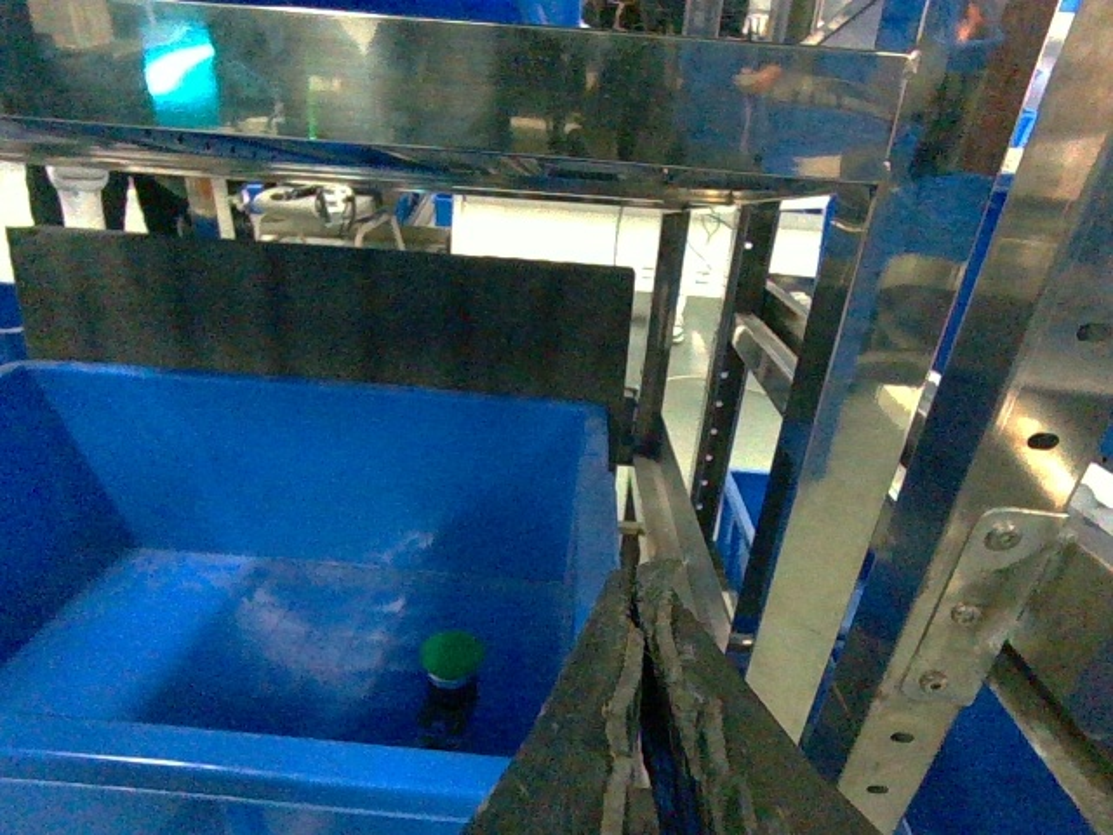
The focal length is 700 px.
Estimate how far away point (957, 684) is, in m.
0.365
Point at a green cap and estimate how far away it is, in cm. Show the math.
Pixel: (454, 653)
Edge pixels: (421, 657), (482, 657)
Size in pixels = 482 − 421 = 61 px
True size ≈ 3.6 cm
Distance from the camera = focal length × true size / size in pixels = 700 × 3.6 / 61 = 41.3 cm
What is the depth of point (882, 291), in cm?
23.0
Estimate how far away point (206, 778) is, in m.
0.228
